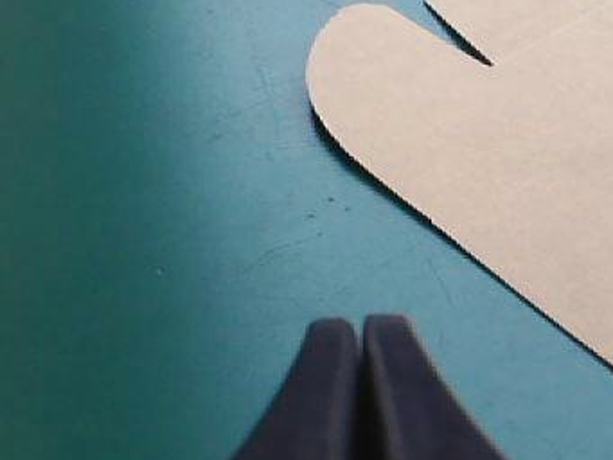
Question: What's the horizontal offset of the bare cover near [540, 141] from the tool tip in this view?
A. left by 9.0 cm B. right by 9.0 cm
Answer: B

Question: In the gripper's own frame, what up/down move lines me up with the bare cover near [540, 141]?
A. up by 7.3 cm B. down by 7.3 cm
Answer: B

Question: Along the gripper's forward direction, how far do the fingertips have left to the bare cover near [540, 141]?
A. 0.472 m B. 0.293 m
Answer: B

